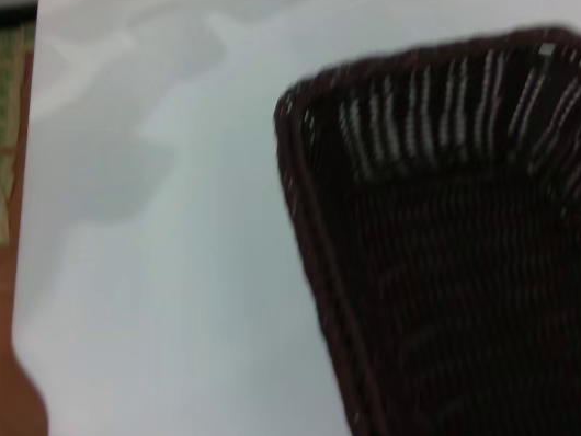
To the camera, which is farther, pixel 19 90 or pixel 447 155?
pixel 19 90

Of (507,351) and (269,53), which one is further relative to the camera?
(269,53)

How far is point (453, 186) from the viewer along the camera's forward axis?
1.440 feet

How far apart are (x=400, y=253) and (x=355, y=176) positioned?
6.3cm

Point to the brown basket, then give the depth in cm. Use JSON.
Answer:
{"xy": [477, 287], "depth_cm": 39.7}

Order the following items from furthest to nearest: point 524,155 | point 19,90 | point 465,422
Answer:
point 19,90 → point 524,155 → point 465,422

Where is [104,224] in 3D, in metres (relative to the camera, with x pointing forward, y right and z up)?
(0.436, -0.122, -0.004)

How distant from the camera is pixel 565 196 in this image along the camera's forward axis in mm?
427

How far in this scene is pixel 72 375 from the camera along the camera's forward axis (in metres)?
0.378

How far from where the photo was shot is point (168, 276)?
0.411 metres

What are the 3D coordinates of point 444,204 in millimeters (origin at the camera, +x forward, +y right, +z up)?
(431, 100, 9)

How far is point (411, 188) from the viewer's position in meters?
0.439

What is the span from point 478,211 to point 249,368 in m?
0.177

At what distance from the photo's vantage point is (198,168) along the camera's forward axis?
459 mm

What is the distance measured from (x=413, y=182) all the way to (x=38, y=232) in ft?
0.815

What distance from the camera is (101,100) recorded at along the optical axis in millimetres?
500

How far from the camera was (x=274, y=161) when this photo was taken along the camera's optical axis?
0.460 metres

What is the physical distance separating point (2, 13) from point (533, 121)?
137.7 centimetres
